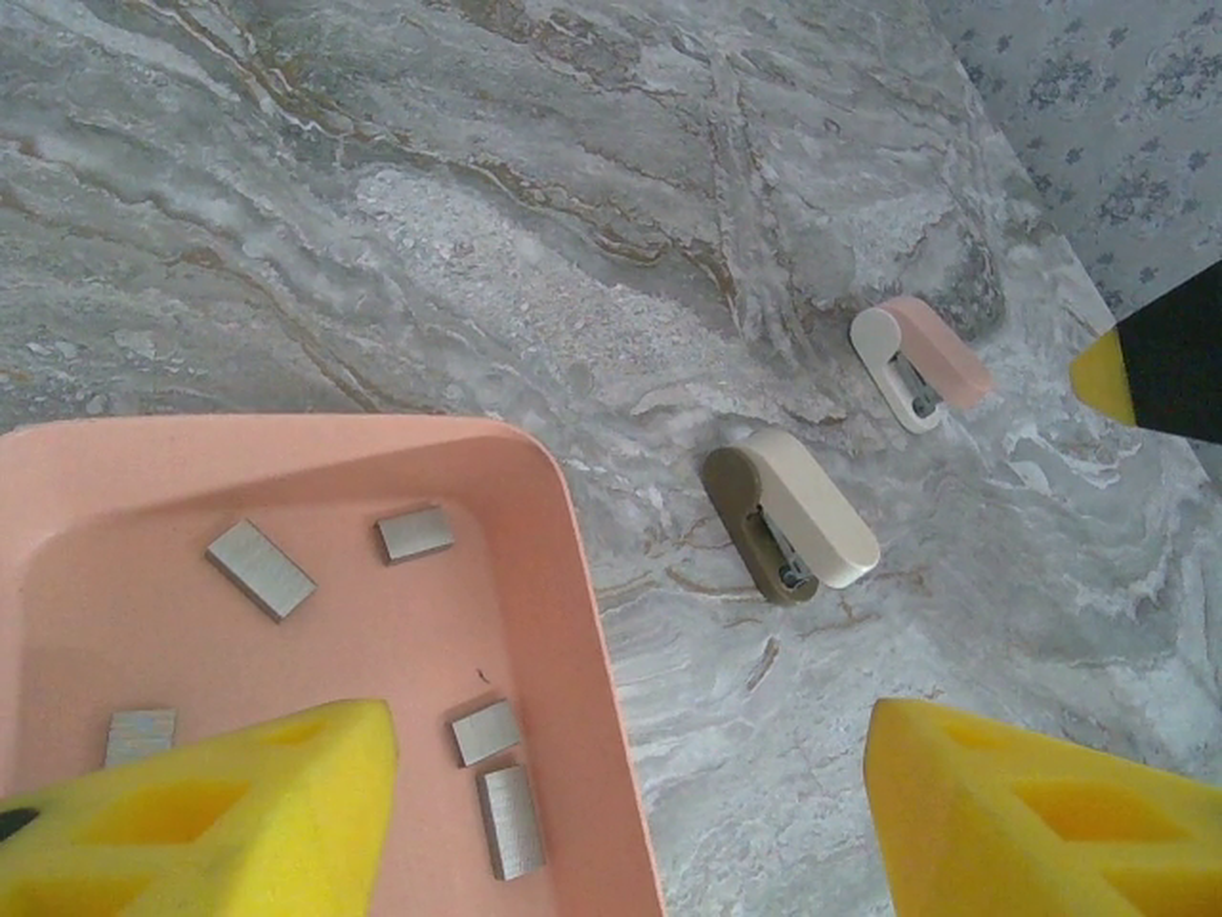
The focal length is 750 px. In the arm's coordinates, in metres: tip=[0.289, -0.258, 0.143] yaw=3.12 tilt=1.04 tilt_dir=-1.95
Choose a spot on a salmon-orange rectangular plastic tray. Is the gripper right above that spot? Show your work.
Salmon-orange rectangular plastic tray: at (573, 593)
Where the gripper would land: (377, 800)
Error right in the image: about 0.034 m
Error up in the image: about 0.050 m
Image right, in the arm's axes = (cos(yaw), sin(yaw)) = (cos(3.12), sin(3.12)) = (-1.000, 0.022)
Image up, in the arm's axes = (-sin(yaw), cos(yaw)) = (-0.022, -1.000)
Move = error right * image right + error up * image up = 0.034 * (-1.000, 0.022) + 0.050 * (-0.022, -1.000) = (-0.035, -0.049) m
Goal = tip + move = (0.289, -0.258) + (-0.035, -0.049) = (0.254, -0.307) m
Distance to move = sqrt((-0.035)^2 + (-0.049)^2) = 0.060 m
Lined up (within 0.02 m)? 0.060 >= 0.02, so no
